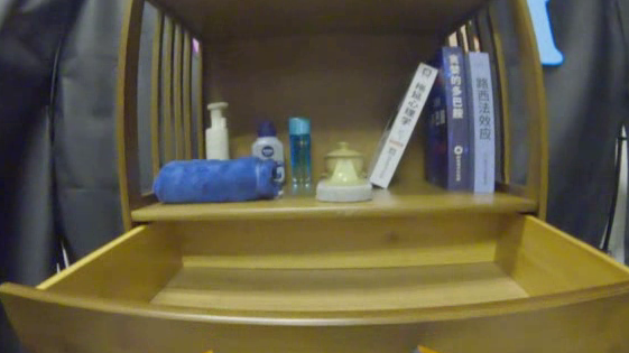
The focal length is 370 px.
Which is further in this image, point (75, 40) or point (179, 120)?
point (75, 40)

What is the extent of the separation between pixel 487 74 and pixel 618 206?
0.959 metres

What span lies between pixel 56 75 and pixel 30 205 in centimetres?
36.0

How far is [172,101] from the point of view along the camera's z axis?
601 mm

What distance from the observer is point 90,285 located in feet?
0.941

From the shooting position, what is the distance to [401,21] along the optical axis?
0.672 metres

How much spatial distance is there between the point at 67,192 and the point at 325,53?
2.249 feet

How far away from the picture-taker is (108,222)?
757 mm

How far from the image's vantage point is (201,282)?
1.569ft

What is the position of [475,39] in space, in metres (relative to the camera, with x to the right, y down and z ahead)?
(0.306, -0.313, 0.617)

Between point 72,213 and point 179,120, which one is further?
point 72,213

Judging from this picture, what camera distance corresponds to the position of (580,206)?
90.1 centimetres

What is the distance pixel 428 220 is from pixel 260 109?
0.447 meters

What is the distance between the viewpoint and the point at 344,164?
0.493 meters

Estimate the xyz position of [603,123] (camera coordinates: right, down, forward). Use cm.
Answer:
(87.5, -22.1, 85.5)

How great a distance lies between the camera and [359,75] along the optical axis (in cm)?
76.8

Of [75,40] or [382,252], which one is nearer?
[382,252]
